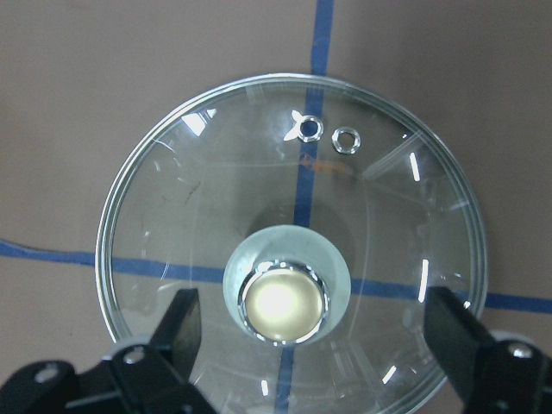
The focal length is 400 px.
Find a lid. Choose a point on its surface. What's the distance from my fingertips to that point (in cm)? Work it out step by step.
Where the fingertips would meet: pixel (312, 303), depth ≈ 15.9 cm
Lid: pixel (294, 197), depth ≈ 24.8 cm
Forward = object depth − fingertip depth = 24.8 − 15.9 = 8.9 cm
Right of the fingertips ≈ -0.4 cm
Down from the fingertips ≈ -4.3 cm
Distance = √(forward² + right² + down²) = √(8.9² + (-0.4)² + (-4.3)²) = 9.9 cm
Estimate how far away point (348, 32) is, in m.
0.23
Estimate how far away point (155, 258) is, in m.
0.26
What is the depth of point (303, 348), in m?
0.26
